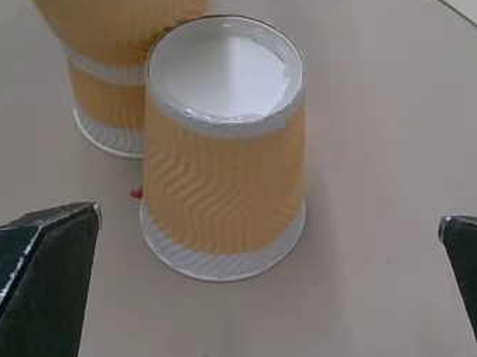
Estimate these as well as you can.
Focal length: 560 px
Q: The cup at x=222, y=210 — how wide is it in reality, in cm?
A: approximately 5.6 centimetres
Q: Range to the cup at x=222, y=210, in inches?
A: approximately 7.9 inches
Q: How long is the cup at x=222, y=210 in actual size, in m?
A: approximately 0.104 metres
